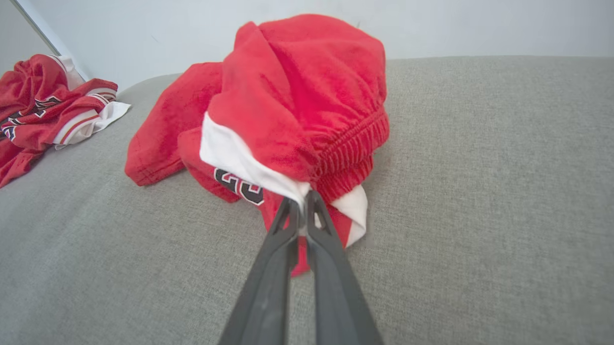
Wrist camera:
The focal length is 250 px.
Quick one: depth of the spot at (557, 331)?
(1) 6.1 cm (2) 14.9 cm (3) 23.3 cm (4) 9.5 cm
4
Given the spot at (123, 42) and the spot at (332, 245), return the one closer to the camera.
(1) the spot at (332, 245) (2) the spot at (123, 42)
1
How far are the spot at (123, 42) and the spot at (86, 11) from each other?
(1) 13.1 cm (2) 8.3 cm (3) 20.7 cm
1
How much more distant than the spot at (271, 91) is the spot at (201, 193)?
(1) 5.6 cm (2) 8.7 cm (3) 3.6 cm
2
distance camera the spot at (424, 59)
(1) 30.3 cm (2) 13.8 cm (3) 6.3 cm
1
